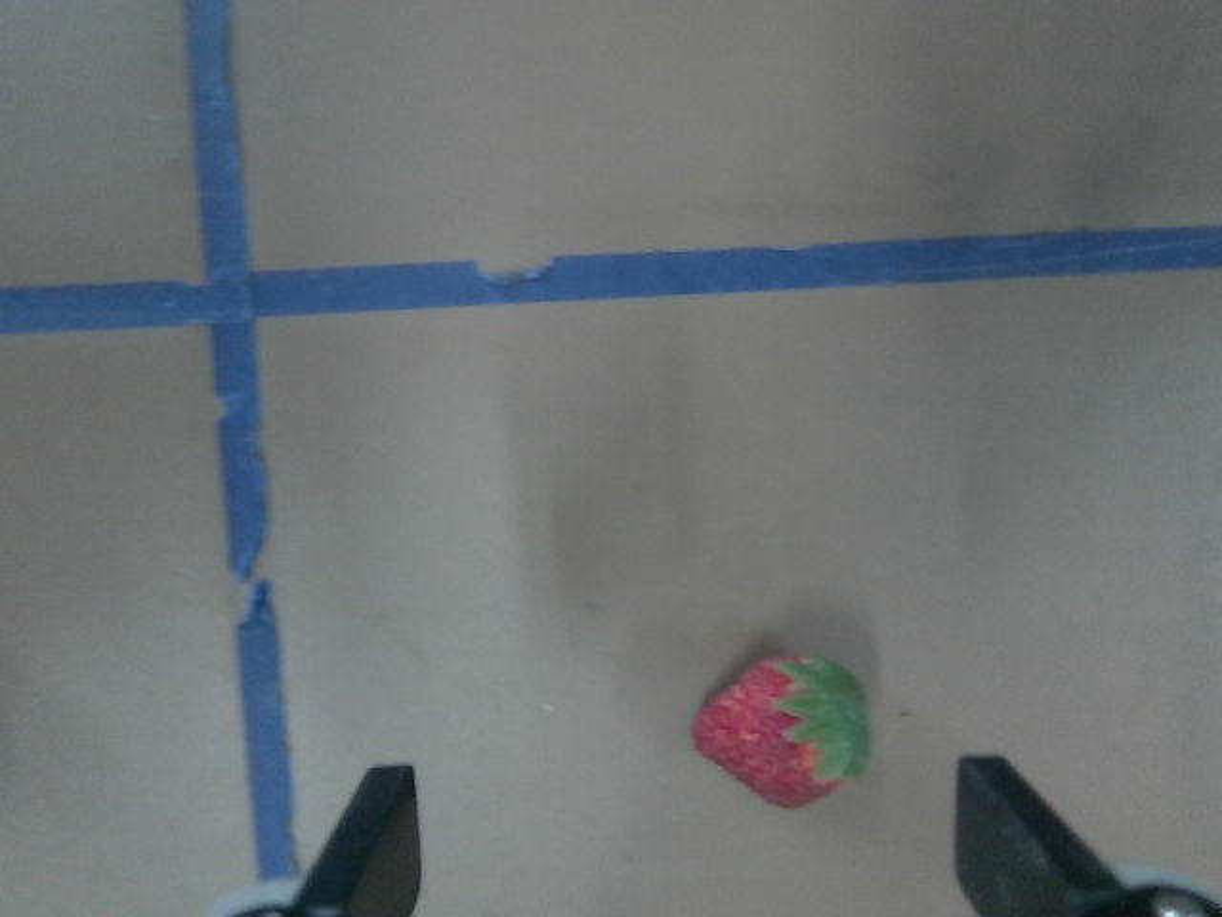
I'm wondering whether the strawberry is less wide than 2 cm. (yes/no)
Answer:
No.
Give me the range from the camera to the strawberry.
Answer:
18.6 cm.
